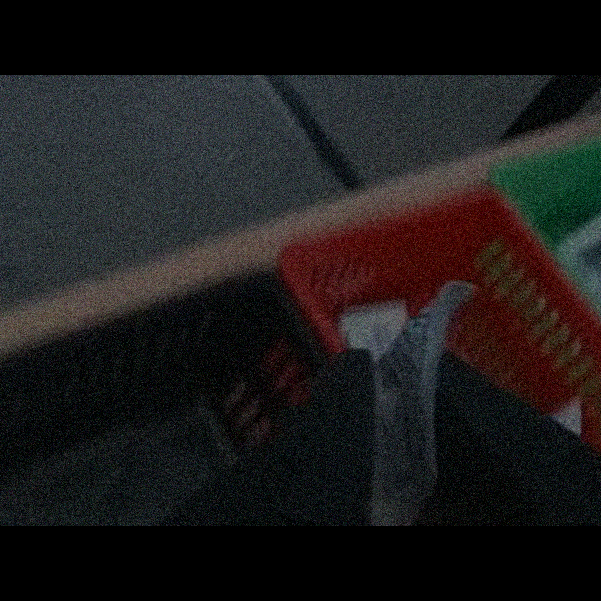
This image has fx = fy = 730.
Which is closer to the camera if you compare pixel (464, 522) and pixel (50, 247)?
pixel (464, 522)
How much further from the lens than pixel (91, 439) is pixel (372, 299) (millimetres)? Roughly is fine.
61
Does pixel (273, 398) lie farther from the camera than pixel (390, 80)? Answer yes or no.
no
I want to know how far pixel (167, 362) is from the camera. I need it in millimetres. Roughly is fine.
217
